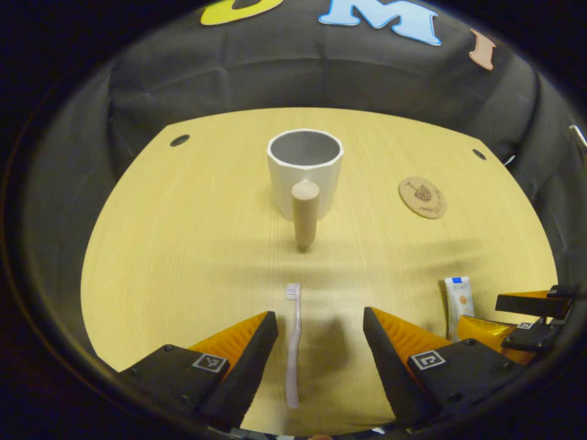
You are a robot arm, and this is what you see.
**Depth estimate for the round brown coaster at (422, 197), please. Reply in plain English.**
Approximately 0.262 m.

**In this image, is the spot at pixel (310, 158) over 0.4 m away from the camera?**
no

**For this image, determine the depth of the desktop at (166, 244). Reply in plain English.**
The camera is 0.233 m from the desktop at (166, 244).

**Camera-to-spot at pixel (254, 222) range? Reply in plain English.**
Maybe 0.247 m.

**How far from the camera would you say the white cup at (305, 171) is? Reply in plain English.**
It's roughly 0.170 m from the lens.

